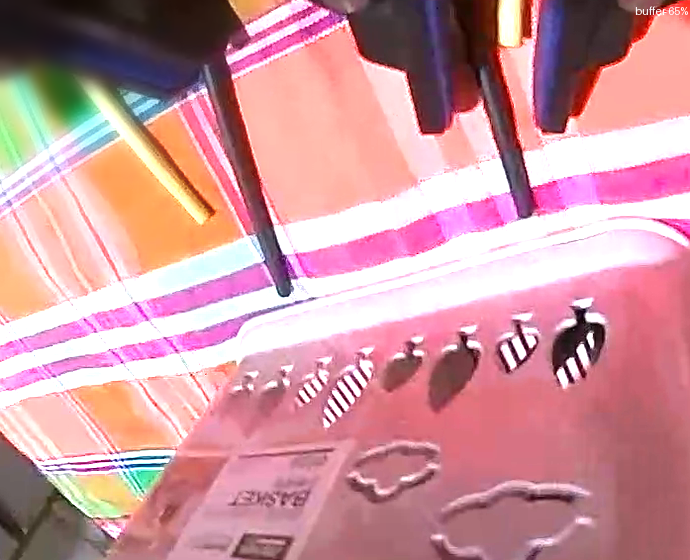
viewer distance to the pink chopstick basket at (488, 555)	8.1 centimetres
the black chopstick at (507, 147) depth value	12.7 centimetres
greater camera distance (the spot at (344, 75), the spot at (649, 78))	The spot at (344, 75)
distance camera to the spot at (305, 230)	16.2 centimetres
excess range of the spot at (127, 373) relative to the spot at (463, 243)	9.2 centimetres
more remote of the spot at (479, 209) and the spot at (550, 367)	The spot at (479, 209)
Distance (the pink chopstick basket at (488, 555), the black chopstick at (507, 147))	8.5 centimetres
